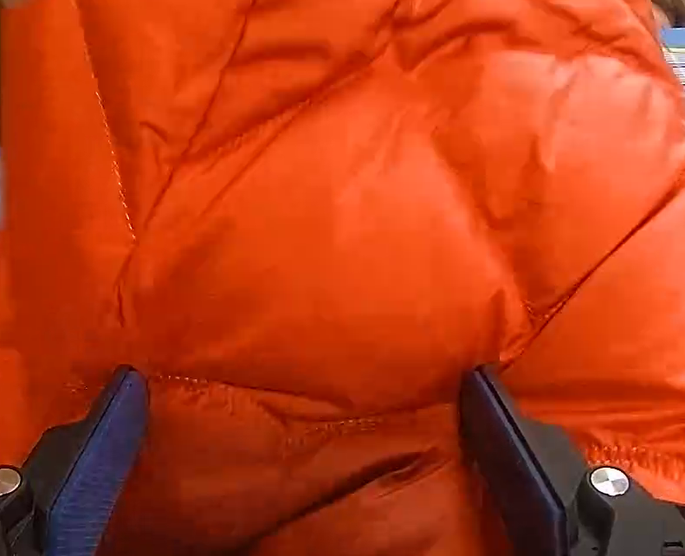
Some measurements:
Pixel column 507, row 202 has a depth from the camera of 114 millimeters.
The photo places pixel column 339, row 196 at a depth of 109 millimeters.
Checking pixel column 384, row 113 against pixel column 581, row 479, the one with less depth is pixel column 581, row 479.
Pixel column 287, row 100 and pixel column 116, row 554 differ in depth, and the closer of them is pixel column 116, row 554.
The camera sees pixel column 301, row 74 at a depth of 116 millimeters.
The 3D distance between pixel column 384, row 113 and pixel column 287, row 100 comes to 23 millimeters.
